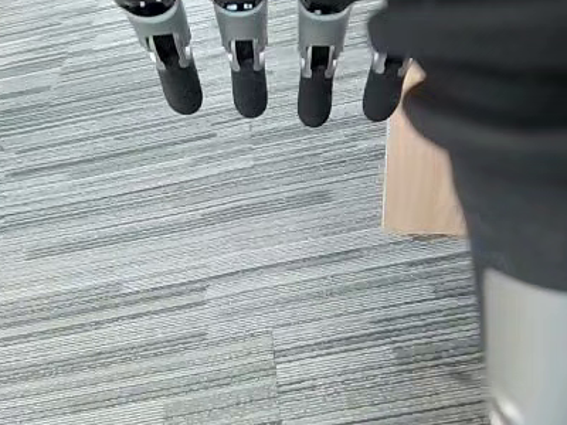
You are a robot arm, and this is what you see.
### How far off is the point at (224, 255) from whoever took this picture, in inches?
23.0 in

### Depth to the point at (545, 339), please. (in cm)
6.7 cm

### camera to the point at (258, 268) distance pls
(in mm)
563 mm

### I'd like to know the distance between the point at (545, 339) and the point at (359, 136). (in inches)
25.9 in

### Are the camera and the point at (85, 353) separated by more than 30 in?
no

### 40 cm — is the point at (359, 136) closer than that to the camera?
no

